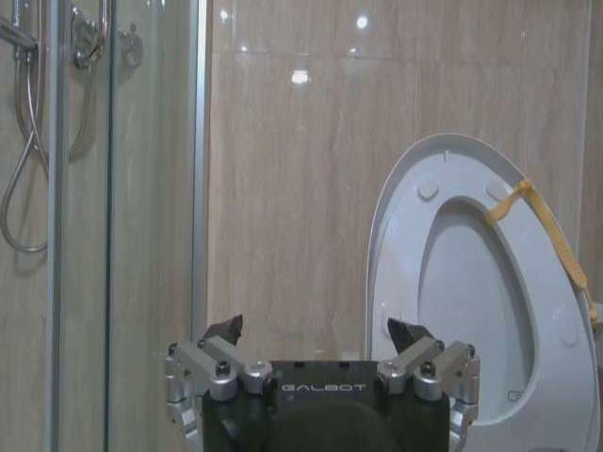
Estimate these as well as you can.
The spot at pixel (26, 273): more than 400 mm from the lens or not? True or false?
True.
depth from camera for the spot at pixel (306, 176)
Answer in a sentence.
Its depth is about 941 mm.
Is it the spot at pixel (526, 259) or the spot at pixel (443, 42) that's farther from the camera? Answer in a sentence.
That would be the spot at pixel (443, 42).
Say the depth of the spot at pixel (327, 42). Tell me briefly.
About 886 mm.
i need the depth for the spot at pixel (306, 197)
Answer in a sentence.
It's about 938 mm away.
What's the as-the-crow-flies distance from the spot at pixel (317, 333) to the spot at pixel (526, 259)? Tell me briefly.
Estimated: 567 mm.
